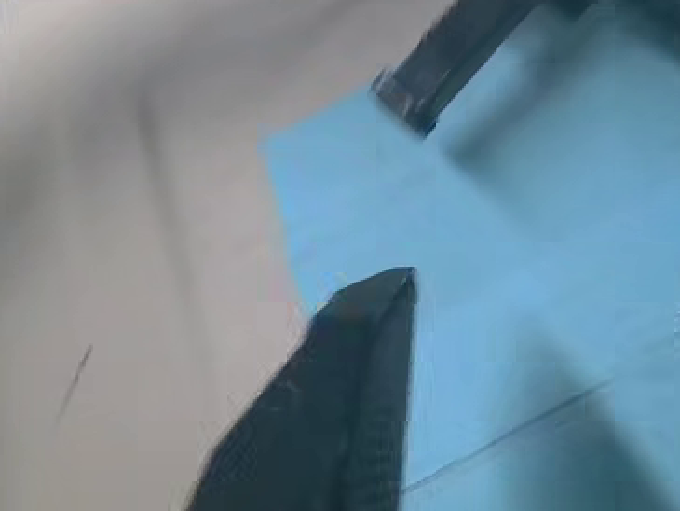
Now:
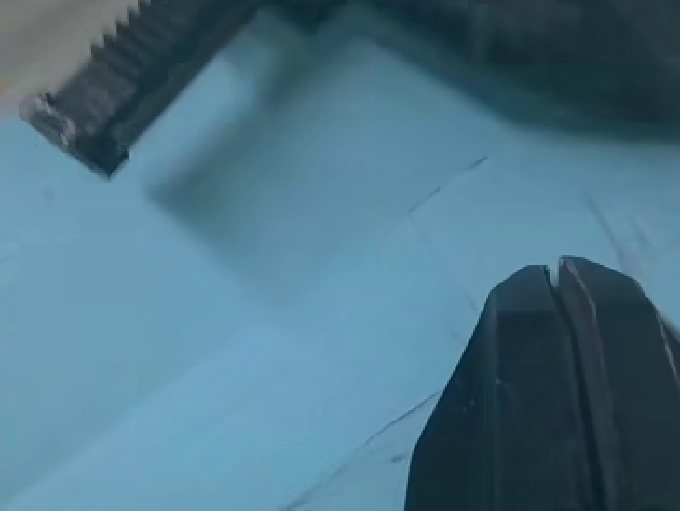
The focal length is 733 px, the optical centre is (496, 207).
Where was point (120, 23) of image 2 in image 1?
[443, 17]
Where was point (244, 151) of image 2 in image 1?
[520, 121]
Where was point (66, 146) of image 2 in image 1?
[404, 115]
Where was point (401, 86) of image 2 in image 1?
[656, 68]
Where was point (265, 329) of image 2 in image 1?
[542, 265]
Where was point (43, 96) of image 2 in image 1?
[384, 74]
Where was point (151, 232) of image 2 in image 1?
[446, 184]
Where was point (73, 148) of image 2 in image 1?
[409, 116]
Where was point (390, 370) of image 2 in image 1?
[647, 305]
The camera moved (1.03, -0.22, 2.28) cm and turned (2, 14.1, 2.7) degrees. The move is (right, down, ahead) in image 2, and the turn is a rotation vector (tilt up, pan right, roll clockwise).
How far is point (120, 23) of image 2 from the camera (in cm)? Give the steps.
Same point in image 1: (443, 17)
Lens distortion: small
With the camera's turn undone = (443, 17) rotated by (-2, -14.1, -2.7) degrees = (247, 42)
Shift in x = 247 - 120 = 127 px
Pixels from centre = 247 - 496 = -249 px
Depth = (focal length * move right - pixels from centre * move ahead) / shift = (733 * 1.03 - (-249) * 2.28) / 127 = (754.99 - (-567.72)) / 127 = 1322.71 / 127 = 10.4 cm
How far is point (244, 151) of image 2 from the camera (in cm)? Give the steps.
Same point in image 1: (520, 121)
Lens distortion: small
With the camera's turn undone = (520, 121) rotated by (-2, -14.1, -2.7) degrees = (334, 149)
Shift in x = 334 - 244 = 90 px
Pixels from centre = 334 - 496 = -162 px
Depth = (focal length * move right - pixels from centre * move ahead) / shift = (733 * 1.03 - (-162) * 2.28) / 90 = (754.99 - (-369.36)) / 90 = 1124.35 / 90 = 12.5 cm
